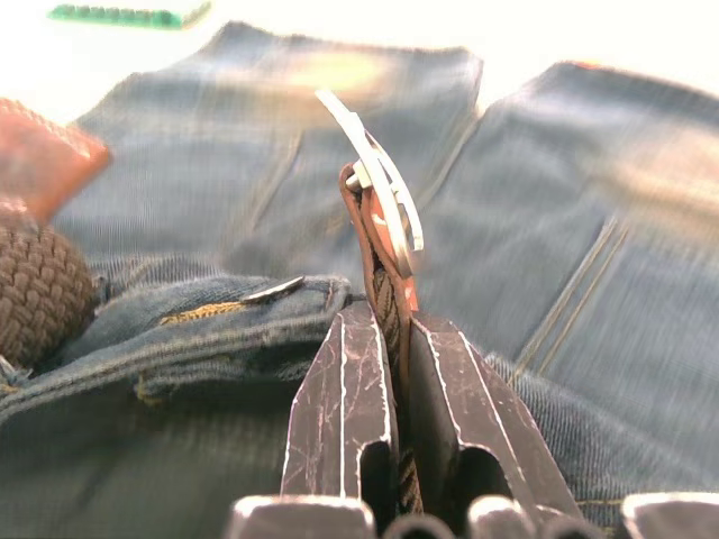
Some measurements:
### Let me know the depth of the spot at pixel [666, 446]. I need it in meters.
0.138 meters.

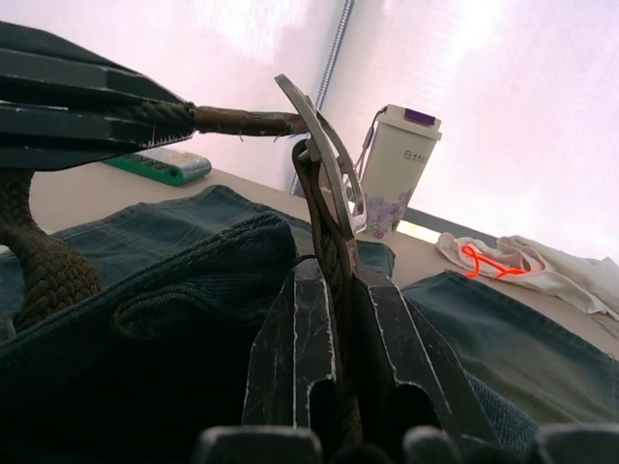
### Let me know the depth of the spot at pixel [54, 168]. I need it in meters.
0.104 meters.

